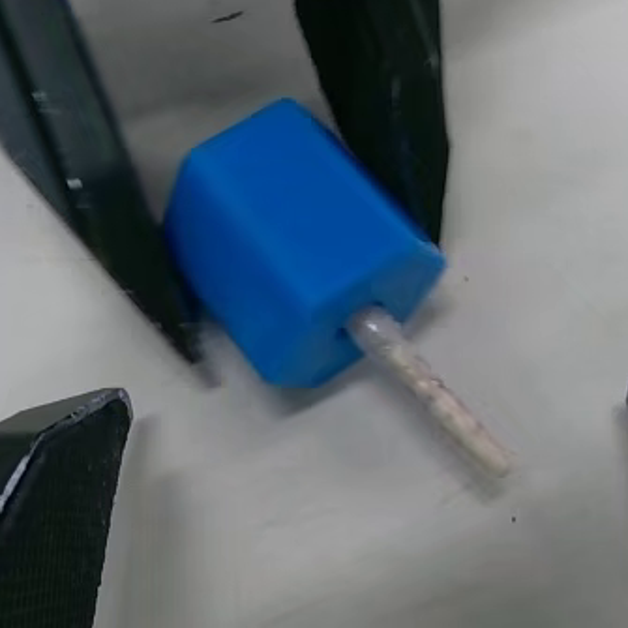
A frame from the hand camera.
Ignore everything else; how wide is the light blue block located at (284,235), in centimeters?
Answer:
3 cm
